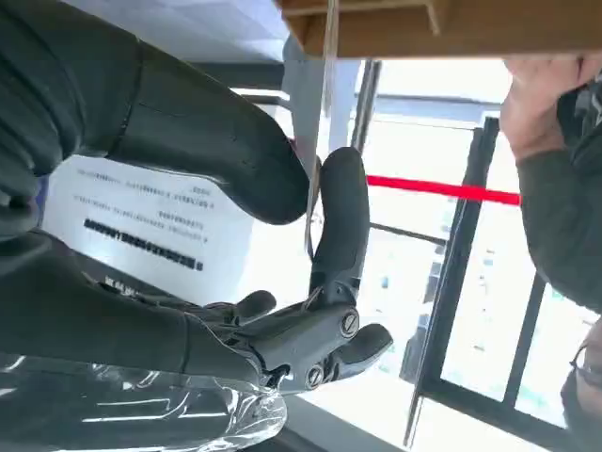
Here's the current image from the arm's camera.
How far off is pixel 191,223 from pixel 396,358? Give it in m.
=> about 2.13 metres
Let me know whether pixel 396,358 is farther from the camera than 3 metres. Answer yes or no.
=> yes
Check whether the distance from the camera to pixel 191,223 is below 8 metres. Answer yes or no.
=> yes
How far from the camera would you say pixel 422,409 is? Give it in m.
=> about 3.31 metres
